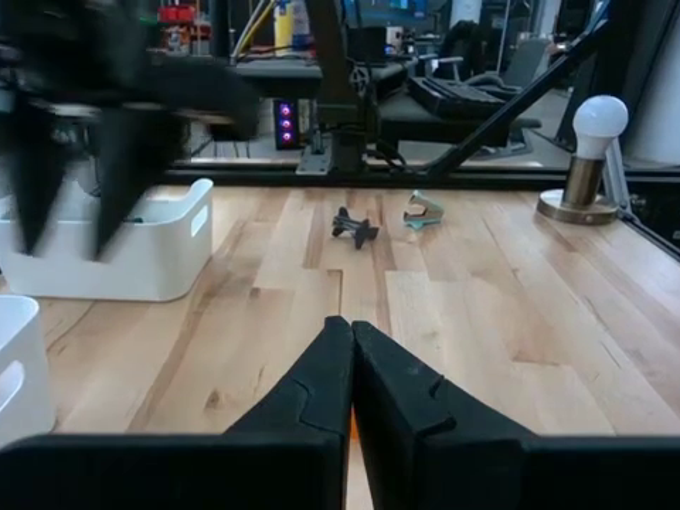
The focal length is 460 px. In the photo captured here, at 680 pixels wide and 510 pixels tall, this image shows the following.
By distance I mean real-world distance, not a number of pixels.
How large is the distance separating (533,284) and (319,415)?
492mm

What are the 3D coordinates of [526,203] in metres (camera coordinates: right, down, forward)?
(0.285, -0.079, 0.725)

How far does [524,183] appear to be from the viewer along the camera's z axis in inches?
31.19

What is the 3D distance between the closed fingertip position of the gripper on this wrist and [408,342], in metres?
0.30

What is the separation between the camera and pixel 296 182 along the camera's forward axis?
78.3cm

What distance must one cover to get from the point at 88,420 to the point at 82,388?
0.04 metres

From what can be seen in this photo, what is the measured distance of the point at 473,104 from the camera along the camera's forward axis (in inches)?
40.56

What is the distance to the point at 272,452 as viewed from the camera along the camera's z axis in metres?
0.03

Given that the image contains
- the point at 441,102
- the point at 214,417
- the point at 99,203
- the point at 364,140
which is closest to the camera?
the point at 99,203

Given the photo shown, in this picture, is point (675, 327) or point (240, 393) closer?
point (240, 393)

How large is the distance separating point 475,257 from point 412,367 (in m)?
0.50

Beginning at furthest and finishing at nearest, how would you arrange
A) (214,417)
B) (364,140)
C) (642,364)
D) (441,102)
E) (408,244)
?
(441,102) → (364,140) → (408,244) → (642,364) → (214,417)

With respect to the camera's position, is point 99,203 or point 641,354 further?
point 641,354

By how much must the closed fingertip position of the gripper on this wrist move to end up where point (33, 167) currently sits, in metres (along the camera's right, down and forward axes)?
(-0.174, -0.069, 0.134)

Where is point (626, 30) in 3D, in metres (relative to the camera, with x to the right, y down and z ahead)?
(0.457, -0.359, 0.763)

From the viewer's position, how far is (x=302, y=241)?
1.882 ft

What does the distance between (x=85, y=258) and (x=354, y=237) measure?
0.31 m

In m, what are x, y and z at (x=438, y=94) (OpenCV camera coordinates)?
(0.226, -0.372, 1.080)

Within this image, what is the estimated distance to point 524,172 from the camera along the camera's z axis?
32.12 inches

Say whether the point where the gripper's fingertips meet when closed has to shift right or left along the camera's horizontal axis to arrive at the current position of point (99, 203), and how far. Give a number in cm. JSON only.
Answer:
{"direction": "left", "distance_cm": 12.8}

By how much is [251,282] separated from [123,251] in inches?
5.21

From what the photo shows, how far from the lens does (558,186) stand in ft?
2.62

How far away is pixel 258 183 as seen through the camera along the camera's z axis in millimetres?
784

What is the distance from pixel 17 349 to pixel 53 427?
0.07m

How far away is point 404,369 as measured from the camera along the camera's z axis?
7.7 cm

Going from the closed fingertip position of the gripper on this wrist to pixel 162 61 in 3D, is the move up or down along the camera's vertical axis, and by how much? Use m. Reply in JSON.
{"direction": "up", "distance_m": 0.115}
